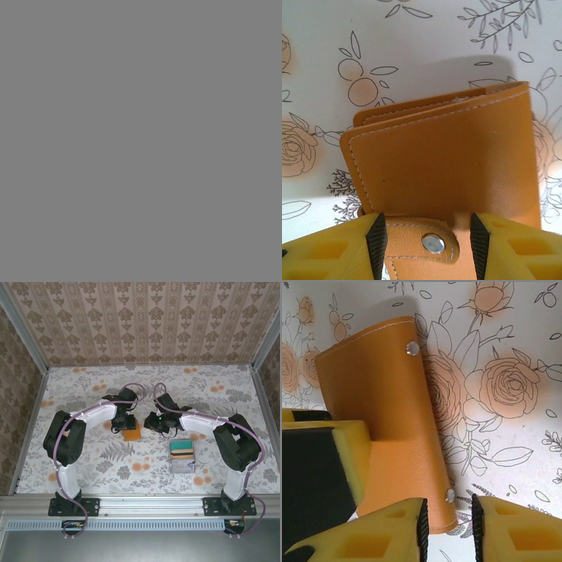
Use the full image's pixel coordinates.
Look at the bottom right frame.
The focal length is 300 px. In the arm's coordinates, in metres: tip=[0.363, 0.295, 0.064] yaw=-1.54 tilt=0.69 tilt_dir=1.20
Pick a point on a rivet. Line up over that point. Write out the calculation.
Rivet: at (450, 495)
Spot straight below the gripper: (517, 459)
Error right in the picture ≈ -0.032 m
Error up in the picture ≈ -0.025 m
Picture right, in the arm's axes = (cos(yaw), sin(yaw)) = (cos(-1.54), sin(-1.54)) = (0.031, -1.000)
Picture up, in the arm's axes = (-sin(yaw), cos(yaw)) = (1.000, 0.031)
Move = error right * picture right + error up * picture up = -0.032 * (0.031, -1.000) + (-0.025) * (1.000, 0.031) = (-0.026, 0.031) m
New position = tip + move = (0.363, 0.295) + (-0.026, 0.031) = (0.337, 0.326) m
Length of the move = sqrt((-0.026)^2 + 0.031^2) = 0.040 m
Lined up to begin with (within 0.02 m)? 0.040 >= 0.02, so no
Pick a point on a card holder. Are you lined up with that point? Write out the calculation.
Card holder: at (383, 403)
Spot straight below the gripper: (517, 459)
Error right in the picture ≈ -0.061 m
Error up in the picture ≈ 0.021 m
Picture right, in the arm's axes = (cos(yaw), sin(yaw)) = (cos(-1.54), sin(-1.54)) = (0.031, -1.000)
Picture up, in the arm's axes = (-sin(yaw), cos(yaw)) = (1.000, 0.031)
Move = error right * picture right + error up * picture up = -0.061 * (0.031, -1.000) + 0.021 * (1.000, 0.031) = (0.019, 0.062) m
New position = tip + move = (0.363, 0.295) + (0.019, 0.062) = (0.382, 0.357) m
Length of the move = sqrt(0.019^2 + 0.062^2) = 0.065 m
Lined up (within 0.02 m)? 0.065 >= 0.02, so no
